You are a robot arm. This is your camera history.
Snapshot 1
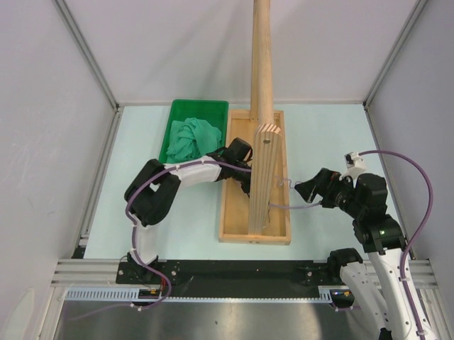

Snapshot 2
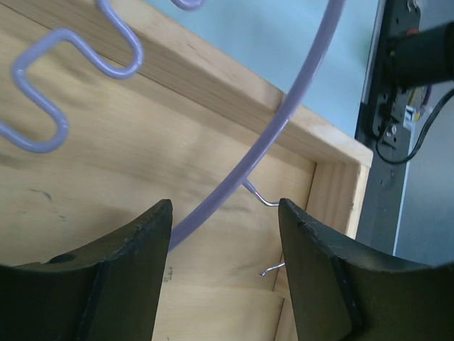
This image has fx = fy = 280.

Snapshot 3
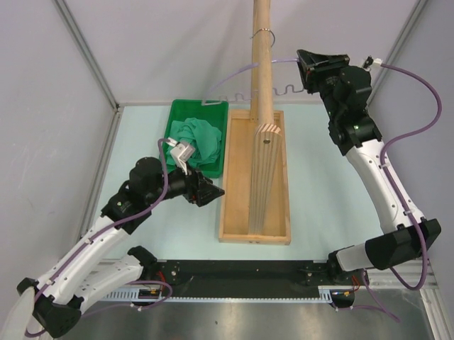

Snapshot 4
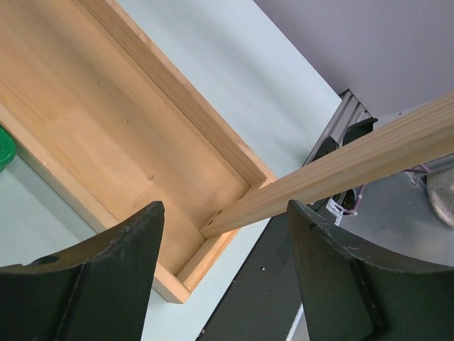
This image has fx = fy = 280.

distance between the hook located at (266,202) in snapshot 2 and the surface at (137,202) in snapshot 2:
10.8 cm.
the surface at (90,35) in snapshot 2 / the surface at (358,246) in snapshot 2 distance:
15.7 cm.
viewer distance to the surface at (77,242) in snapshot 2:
16.3 cm.
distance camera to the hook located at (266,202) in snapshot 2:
24.0 cm.
